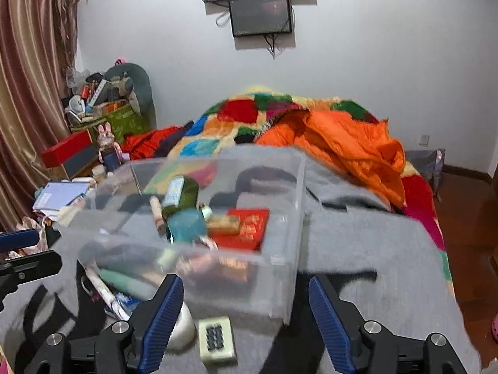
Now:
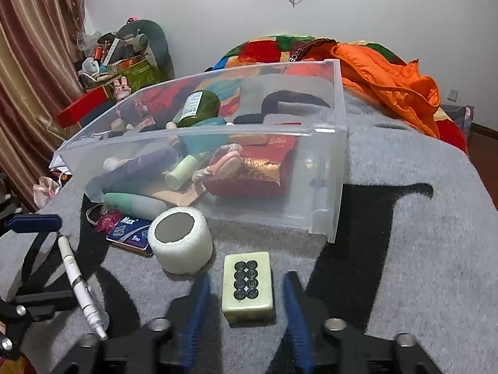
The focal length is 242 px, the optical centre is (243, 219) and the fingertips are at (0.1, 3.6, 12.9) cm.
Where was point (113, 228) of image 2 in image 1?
[109, 302]
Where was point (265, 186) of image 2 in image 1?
[235, 282]
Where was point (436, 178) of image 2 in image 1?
[383, 262]
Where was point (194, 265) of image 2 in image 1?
[182, 343]
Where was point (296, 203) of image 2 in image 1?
[260, 294]
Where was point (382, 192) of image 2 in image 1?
[332, 280]
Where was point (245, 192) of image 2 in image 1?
[219, 282]
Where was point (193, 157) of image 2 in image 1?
[176, 249]
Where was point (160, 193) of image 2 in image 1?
[149, 274]
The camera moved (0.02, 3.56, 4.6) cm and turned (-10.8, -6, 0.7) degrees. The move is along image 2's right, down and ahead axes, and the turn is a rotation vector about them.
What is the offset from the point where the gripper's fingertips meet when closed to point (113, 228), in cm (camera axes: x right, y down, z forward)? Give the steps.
Same point in image 1: (109, 302)
Lens distortion: too large to triangulate
Depth by eye ≈ 18.0 cm
Right of the camera ≈ -10.9 cm
Down from the camera ≈ 0.8 cm
From the fingertips = (right, down, depth) - fingertips = (-10.9, 0.8, 18.0) - (0.1, 3.6, 12.9) = (-11.0, -2.8, 5.1) cm
Is that point where the fingertips would close? no
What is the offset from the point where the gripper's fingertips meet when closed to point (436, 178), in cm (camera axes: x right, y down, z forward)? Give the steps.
Same point in image 1: (383, 262)
Lens distortion: too large to triangulate
Depth by eye ≈ 15.0 cm
Right of the camera ≈ 15.9 cm
Down from the camera ≈ -3.4 cm
From the fingertips = (right, down, depth) - fingertips = (15.9, -3.4, 15.0) - (0.1, 3.6, 12.9) = (15.8, -7.0, 2.1) cm
Is that point where the fingertips would close? no
